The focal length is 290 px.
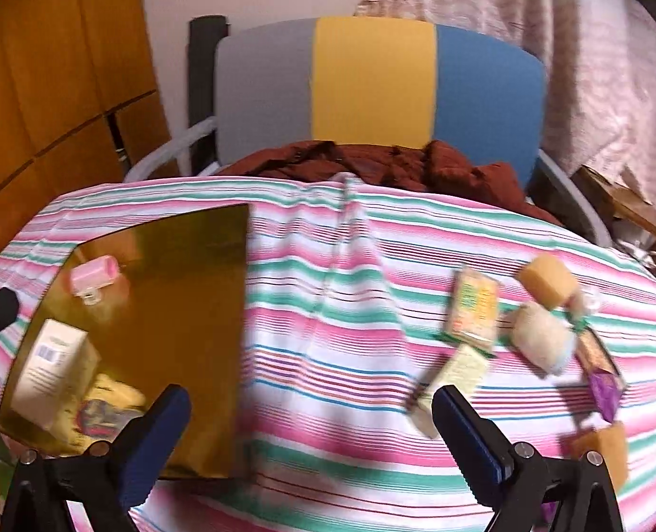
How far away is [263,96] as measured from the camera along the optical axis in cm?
86.7

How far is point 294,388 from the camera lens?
21.1 centimetres

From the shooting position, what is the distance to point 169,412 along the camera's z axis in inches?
3.17

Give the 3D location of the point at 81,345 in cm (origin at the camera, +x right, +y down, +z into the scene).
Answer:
(-21.2, 6.1, 17.9)

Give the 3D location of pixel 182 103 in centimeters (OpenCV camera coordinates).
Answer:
(-71.5, -86.0, 120.0)

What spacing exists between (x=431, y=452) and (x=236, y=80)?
112.2 cm

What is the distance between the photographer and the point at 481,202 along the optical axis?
1.474ft

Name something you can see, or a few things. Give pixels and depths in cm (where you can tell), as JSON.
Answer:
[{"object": "striped cloth", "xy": [312, 310], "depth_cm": 26.7}, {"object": "pale plush toy", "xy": [545, 341], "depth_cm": 20.9}, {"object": "purple packet", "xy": [605, 384]}, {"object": "slim pale-green bar", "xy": [464, 367], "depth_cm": 19.7}, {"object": "tan sponge block", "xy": [545, 277], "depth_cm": 27.5}, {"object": "printed packet", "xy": [474, 308], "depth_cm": 25.8}]

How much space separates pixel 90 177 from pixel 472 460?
1350mm

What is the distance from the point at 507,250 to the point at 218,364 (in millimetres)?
378

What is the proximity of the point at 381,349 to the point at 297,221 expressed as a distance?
0.199 meters

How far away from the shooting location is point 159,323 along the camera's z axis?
0.865ft

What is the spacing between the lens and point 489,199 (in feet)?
1.425

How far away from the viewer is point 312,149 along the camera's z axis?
65.7cm

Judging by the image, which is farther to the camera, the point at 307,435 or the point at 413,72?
the point at 413,72

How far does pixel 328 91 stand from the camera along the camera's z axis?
814 mm

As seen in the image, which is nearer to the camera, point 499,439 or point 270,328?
point 499,439

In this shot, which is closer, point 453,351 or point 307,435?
point 307,435
